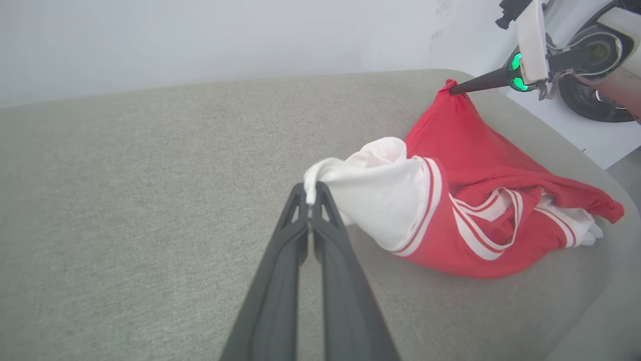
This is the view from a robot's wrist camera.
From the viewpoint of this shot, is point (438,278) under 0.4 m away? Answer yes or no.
Yes
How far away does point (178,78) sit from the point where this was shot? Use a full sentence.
The camera is separated from point (178,78) by 0.550 m.
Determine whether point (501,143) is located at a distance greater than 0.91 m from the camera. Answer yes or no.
No
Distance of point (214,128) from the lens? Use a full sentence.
The estimated depth of point (214,128) from the camera is 0.322 m.
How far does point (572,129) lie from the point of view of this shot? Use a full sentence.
The range from the camera to point (572,129) is 1.005 m.
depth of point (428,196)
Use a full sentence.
In this image, the depth of point (428,196) is roughly 0.154 m.
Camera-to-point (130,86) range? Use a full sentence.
The distance between the lens and point (130,86) is 0.519 m.
